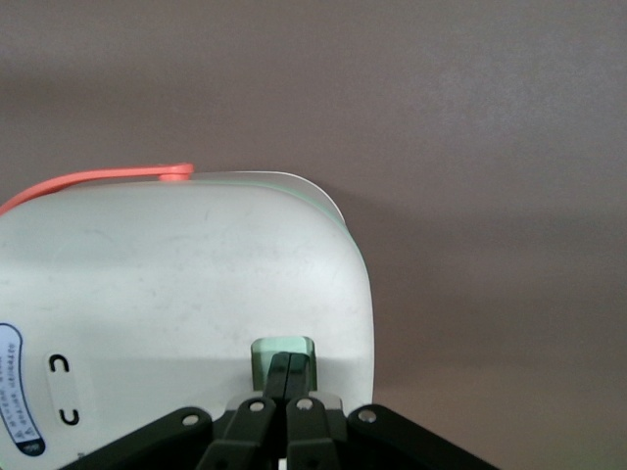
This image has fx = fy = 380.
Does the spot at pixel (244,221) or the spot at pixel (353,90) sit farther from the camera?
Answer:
It would be the spot at pixel (353,90).
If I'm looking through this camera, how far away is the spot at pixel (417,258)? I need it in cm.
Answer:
The camera is 32.6 centimeters from the spot at pixel (417,258).
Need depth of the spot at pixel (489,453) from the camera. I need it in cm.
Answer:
I'd estimate 37.1 centimeters.
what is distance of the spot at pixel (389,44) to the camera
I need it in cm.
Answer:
Approximately 28.8 centimeters.
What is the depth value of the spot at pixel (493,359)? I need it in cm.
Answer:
Somewhere near 34.8 centimeters.
